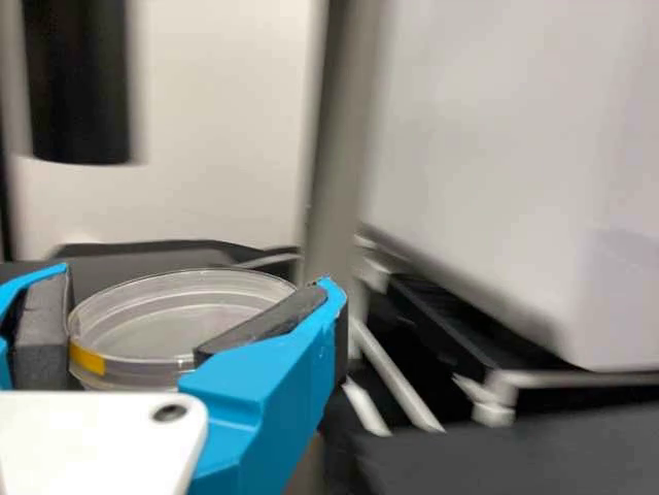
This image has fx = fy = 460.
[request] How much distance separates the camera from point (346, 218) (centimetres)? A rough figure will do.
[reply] 27 centimetres
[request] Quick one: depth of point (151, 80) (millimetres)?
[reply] 854 millimetres
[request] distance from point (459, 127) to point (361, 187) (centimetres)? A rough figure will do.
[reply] 10 centimetres
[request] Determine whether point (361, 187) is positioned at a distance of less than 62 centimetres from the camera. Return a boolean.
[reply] True
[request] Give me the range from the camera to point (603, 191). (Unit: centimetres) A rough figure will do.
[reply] 23 centimetres
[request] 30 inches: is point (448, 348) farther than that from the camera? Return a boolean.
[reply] False
